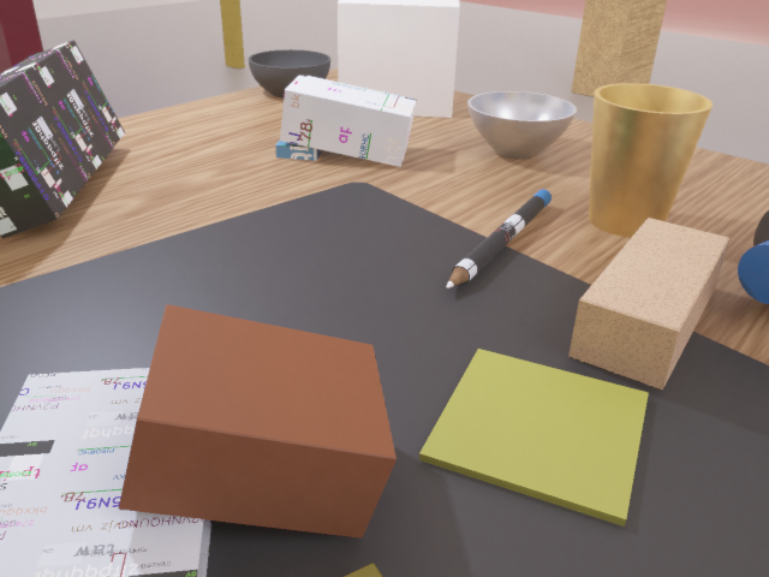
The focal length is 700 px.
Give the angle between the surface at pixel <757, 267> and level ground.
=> 90 deg
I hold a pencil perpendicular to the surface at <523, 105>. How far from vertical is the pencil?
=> 66 deg
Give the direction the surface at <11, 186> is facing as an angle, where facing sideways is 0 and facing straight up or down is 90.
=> 0 deg
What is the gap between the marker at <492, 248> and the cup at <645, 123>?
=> 1.0 inches
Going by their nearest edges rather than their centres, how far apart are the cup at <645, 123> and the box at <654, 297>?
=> 1.5 inches
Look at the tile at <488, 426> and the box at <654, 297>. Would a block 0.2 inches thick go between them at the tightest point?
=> yes
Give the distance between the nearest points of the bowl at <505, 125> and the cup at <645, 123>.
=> 2.8 inches
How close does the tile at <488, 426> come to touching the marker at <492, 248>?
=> 2.1 inches
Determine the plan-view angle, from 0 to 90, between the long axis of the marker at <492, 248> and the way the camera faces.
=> 30 deg
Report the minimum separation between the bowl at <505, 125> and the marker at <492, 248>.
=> 2.7 inches
